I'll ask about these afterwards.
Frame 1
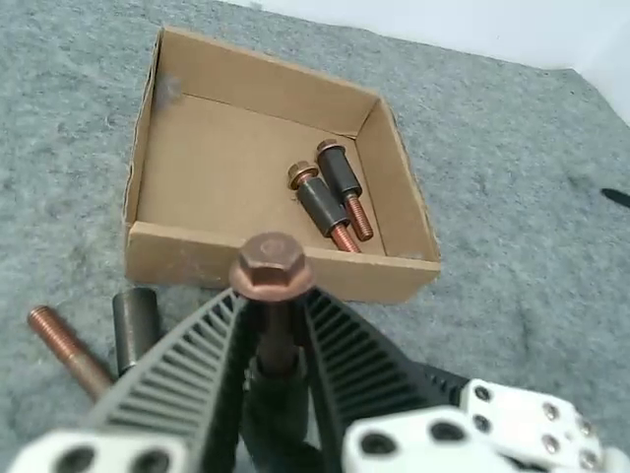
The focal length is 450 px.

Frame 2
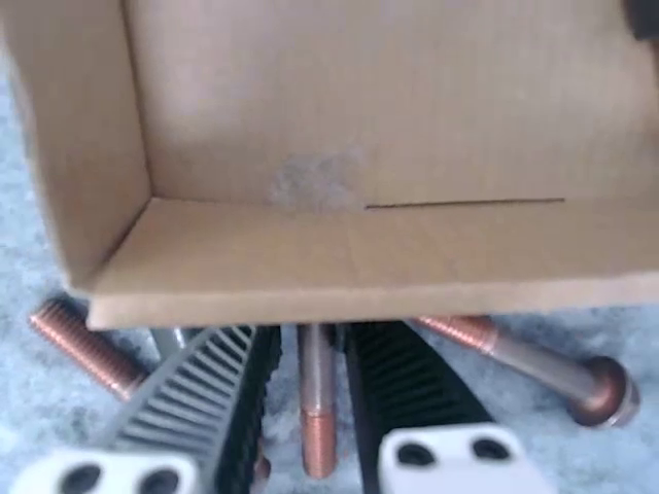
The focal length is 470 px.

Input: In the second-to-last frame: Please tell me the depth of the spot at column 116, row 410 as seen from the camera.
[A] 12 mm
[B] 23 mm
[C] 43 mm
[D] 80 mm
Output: [D] 80 mm
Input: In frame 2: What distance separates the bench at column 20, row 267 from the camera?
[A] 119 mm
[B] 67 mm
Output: [A] 119 mm
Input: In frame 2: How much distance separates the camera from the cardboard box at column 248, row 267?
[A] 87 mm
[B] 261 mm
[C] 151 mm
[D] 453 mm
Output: [A] 87 mm
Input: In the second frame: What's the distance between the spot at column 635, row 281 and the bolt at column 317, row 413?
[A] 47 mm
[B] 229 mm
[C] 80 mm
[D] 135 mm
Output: [C] 80 mm
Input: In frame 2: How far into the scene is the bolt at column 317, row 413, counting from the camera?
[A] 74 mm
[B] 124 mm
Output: [B] 124 mm
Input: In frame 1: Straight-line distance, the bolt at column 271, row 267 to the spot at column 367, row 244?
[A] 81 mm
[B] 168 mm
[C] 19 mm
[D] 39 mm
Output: [B] 168 mm
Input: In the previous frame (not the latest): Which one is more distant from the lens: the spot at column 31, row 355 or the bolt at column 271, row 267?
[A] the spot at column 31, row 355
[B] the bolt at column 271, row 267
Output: [A] the spot at column 31, row 355
